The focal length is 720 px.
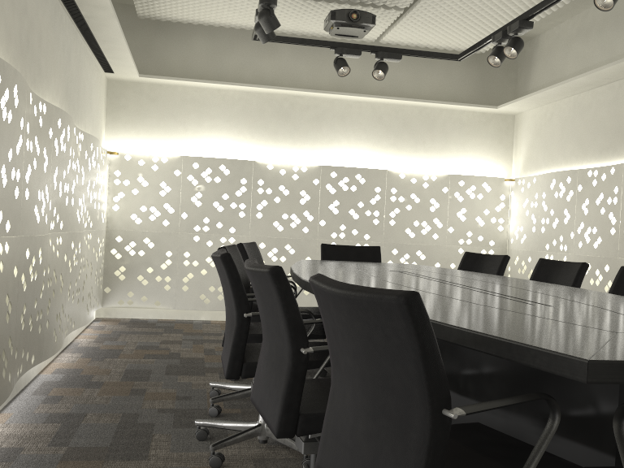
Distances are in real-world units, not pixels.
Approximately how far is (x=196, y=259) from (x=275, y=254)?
68 centimetres

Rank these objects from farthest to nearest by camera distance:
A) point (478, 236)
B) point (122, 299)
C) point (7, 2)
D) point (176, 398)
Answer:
point (478, 236), point (122, 299), point (176, 398), point (7, 2)

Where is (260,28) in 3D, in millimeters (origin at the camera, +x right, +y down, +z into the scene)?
(-285, -1143, 4022)

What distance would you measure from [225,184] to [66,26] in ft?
7.26

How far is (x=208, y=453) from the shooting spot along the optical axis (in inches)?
106

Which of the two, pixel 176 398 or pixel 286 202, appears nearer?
pixel 176 398

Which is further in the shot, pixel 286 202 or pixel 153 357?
pixel 286 202

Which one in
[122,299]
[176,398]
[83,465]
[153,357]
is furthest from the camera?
[122,299]

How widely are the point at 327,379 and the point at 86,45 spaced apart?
3.59 metres

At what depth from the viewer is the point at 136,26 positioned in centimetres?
620

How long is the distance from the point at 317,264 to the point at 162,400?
110 cm

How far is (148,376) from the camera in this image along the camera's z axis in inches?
156

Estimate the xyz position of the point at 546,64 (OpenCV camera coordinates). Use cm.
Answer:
(203, -147, 619)

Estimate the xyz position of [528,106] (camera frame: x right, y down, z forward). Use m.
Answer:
(1.90, -1.12, 6.26)

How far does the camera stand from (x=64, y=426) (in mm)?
2954

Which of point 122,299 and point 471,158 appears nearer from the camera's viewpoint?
point 122,299

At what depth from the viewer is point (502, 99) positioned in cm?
674

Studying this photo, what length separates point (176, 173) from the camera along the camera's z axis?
6277 millimetres

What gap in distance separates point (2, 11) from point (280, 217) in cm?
358

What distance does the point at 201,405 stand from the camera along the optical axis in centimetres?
338

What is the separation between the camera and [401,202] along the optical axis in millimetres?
6456

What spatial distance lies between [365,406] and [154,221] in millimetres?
4899

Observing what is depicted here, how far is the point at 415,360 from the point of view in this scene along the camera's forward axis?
50.2 inches
